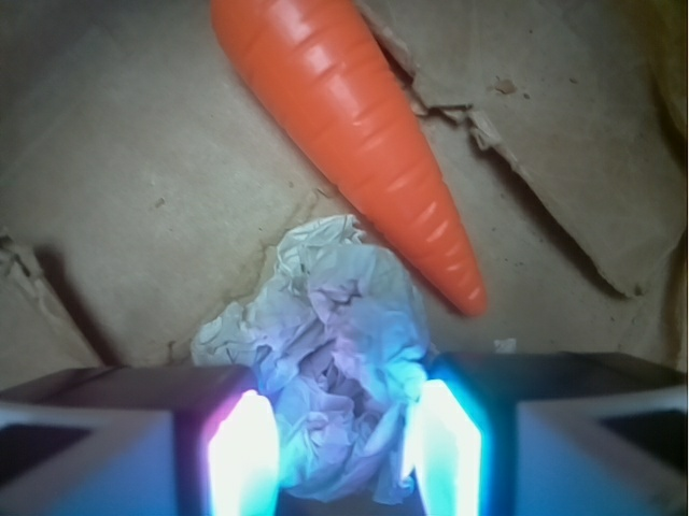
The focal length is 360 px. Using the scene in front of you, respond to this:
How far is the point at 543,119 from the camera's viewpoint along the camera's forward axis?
3.78 inches

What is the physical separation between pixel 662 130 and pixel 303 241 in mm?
119

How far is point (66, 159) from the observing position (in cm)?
8.3

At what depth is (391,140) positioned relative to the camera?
0.07 meters

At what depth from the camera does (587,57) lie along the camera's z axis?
10.0 cm

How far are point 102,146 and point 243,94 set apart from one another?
0.04 metres

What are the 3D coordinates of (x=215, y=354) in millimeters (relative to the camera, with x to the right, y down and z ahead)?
(-25, 20, 78)

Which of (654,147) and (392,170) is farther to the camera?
(654,147)

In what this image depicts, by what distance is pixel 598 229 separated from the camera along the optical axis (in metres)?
0.09

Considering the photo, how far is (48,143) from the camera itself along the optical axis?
0.08 m

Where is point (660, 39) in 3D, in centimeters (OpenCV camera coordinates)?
(9.8, -6.6, 8.8)

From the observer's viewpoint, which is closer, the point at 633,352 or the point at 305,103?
the point at 305,103

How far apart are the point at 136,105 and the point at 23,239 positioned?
4.2cm

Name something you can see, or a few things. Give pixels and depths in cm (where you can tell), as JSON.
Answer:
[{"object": "bag", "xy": [347, 312]}, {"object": "carrot", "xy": [355, 140], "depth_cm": 7.0}, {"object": "paper", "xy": [336, 371]}]

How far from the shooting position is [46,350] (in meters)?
0.07

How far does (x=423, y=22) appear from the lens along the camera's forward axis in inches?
3.72

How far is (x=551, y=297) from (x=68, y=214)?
0.12 meters

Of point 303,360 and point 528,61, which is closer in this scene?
point 303,360
